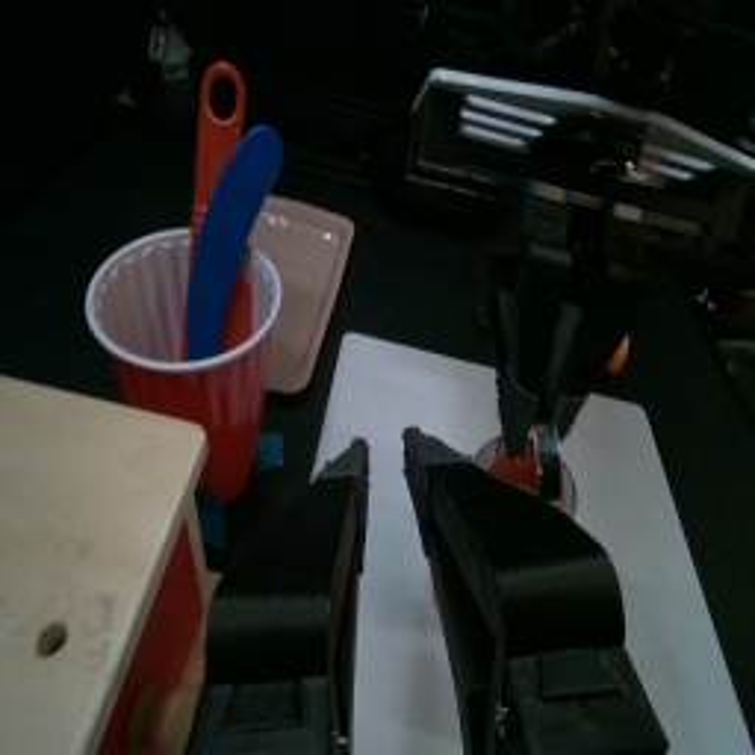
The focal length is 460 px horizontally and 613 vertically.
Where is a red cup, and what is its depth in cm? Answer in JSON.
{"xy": [137, 296], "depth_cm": 25.5}
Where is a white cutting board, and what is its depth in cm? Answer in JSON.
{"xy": [405, 700], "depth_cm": 23.7}
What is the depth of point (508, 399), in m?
0.221
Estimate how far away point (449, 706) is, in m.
0.238
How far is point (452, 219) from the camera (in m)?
0.515
